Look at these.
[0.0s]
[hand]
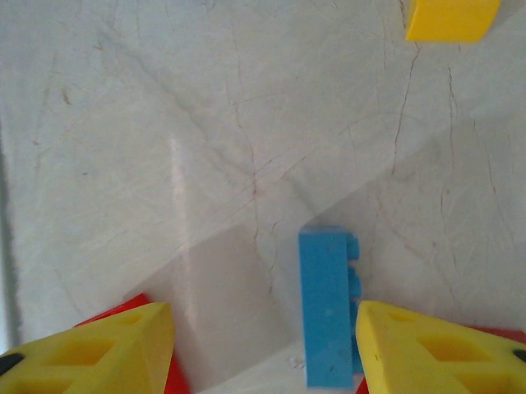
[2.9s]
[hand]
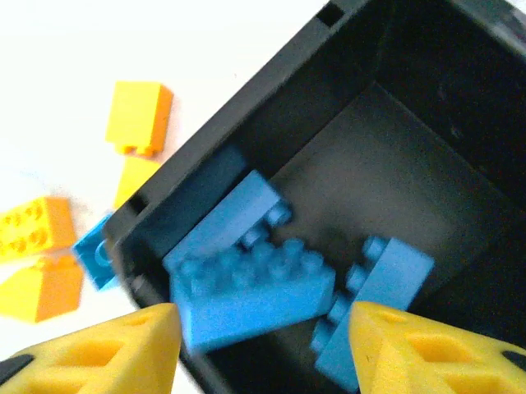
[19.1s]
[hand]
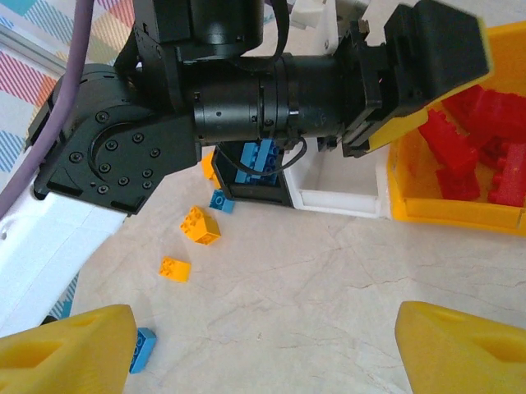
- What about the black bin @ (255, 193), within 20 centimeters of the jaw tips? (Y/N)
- N
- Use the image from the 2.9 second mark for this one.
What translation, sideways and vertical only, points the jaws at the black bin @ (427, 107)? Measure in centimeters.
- 7.8 centimeters to the right, 4.4 centimeters up
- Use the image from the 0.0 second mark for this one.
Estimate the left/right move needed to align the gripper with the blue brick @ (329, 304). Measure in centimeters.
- 2.6 centimeters to the right
